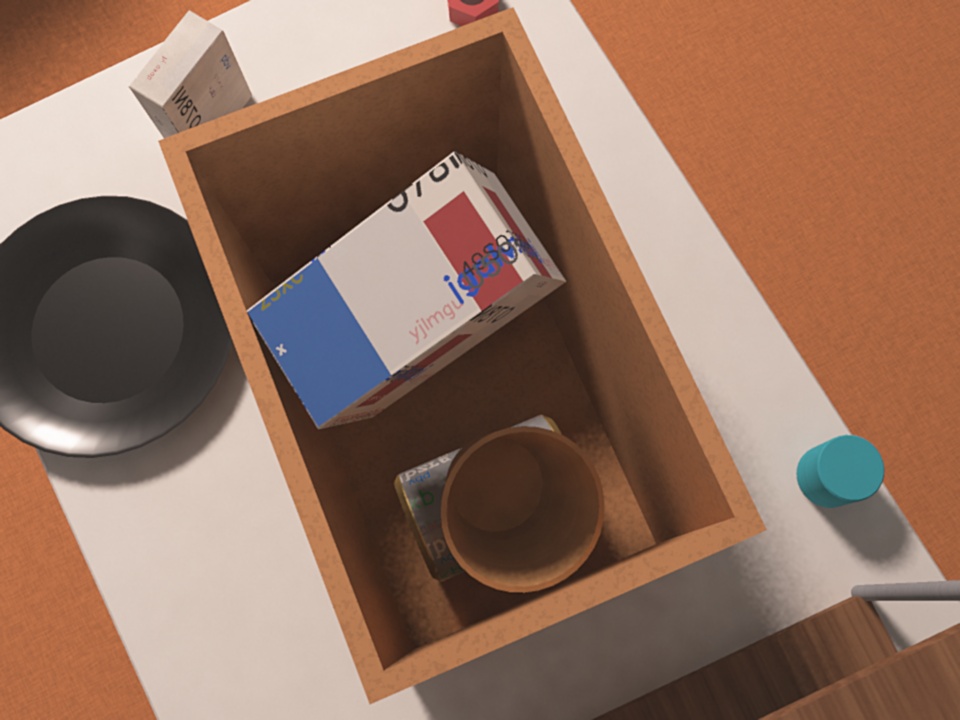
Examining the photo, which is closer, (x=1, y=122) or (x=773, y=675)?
(x=773, y=675)

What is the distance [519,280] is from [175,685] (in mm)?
394

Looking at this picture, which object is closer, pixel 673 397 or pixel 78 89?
pixel 673 397

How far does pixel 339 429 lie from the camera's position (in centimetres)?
69.8

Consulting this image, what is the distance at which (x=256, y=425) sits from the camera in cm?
70.2

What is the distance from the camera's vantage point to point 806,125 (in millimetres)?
1699

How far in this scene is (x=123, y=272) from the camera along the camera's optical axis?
0.724m

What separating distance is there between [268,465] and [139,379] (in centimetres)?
11.2

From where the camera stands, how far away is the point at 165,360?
0.709m

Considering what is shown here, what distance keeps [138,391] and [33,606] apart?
983mm

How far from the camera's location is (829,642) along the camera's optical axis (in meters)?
0.652

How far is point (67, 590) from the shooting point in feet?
4.975

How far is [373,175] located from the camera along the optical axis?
2.057 feet

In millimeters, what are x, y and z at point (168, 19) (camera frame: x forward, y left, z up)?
(1748, 547, 598)

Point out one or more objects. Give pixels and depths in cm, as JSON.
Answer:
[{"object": "box", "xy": [404, 293], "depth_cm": 46.8}, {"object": "cylinder", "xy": [840, 471], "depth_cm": 64.7}]

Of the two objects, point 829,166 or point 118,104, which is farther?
point 829,166

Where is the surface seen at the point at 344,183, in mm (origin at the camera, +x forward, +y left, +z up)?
(621, 85, 110)

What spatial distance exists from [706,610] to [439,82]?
0.386 meters
